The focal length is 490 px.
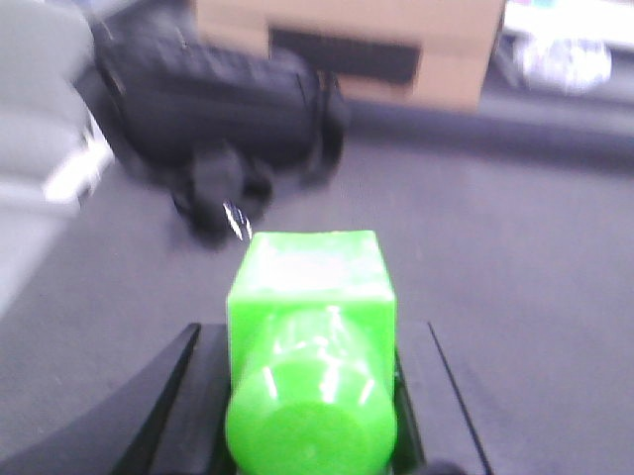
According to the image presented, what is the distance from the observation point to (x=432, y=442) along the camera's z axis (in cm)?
7.4

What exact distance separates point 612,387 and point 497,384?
0.372 ft

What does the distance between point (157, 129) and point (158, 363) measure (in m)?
0.58

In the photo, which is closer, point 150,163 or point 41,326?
point 41,326

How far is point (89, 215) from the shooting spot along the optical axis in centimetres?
58.9

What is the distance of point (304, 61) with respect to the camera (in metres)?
0.75

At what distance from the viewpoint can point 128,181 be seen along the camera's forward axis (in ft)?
2.15

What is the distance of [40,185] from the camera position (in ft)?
3.52

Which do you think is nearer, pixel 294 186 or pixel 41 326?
pixel 41 326

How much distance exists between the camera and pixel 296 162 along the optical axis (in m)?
0.69

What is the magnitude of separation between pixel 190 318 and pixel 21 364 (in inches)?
5.66

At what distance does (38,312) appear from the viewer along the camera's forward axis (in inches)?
18.23

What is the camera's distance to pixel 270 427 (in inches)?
3.07

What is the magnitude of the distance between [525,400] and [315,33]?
0.55 metres

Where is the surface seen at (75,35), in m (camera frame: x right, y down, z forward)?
(-0.448, -0.352, 0.964)

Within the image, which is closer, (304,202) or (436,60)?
(304,202)

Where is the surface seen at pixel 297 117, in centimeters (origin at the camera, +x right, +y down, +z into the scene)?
(-1.1, -13.2, 66.0)

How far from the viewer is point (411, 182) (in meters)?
0.72

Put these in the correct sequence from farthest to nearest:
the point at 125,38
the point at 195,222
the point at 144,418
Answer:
the point at 125,38, the point at 195,222, the point at 144,418

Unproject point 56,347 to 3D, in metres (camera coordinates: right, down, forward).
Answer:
(-0.218, 0.117, 0.433)

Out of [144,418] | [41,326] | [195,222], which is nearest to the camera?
[144,418]

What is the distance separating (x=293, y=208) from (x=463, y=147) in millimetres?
341
